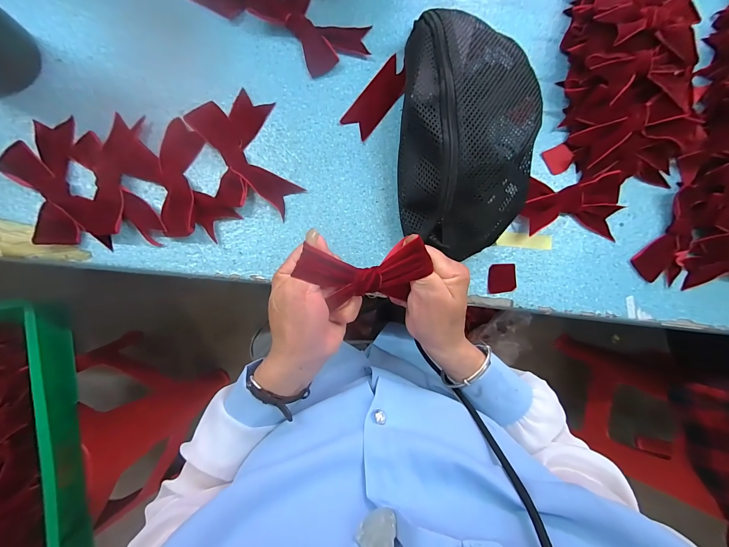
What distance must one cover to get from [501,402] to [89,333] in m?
1.29

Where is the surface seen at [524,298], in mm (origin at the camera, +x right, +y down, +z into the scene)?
(193, 30, 375)

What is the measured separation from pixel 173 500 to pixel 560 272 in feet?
1.51

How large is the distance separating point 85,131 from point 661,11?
2.172 ft

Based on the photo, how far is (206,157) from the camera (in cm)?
36.0

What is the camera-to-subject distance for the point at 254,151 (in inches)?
14.31

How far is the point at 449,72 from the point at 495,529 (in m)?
0.37

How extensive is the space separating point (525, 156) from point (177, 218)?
37.3 cm

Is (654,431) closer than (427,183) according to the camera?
No

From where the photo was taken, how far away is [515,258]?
1.239ft

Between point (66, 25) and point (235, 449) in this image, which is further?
point (66, 25)

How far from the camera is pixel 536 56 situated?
1.336ft

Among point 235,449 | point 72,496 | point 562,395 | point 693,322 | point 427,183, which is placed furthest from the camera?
point 562,395

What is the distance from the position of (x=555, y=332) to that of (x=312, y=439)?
114.7 centimetres

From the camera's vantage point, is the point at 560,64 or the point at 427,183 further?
the point at 560,64

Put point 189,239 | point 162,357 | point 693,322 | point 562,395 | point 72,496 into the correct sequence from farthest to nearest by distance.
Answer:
point 562,395, point 162,357, point 72,496, point 693,322, point 189,239

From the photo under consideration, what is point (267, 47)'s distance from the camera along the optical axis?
376mm

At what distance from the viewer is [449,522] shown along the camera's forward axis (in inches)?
7.84

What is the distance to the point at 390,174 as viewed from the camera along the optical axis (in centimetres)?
37.4

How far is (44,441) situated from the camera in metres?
0.47

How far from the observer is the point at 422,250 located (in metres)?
0.27

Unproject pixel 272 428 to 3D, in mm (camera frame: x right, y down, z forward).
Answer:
(-83, 139, 281)

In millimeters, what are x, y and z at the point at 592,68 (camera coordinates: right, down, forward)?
(261, -235, 357)
